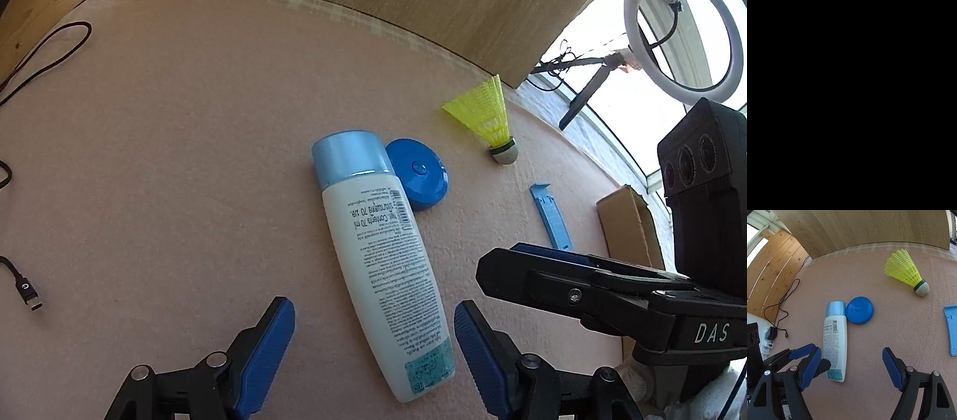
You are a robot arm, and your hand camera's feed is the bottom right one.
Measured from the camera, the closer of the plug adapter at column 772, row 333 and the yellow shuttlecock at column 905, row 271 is the yellow shuttlecock.
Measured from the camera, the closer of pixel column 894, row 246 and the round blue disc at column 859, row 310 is the round blue disc at column 859, row 310.
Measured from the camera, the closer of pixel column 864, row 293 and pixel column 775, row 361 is pixel column 775, row 361.
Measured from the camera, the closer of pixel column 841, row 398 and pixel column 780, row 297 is pixel column 841, row 398.
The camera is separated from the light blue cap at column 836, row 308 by 17.7 cm.
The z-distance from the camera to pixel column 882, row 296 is 17.3 cm.
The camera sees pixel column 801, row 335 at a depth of 24.7 cm.
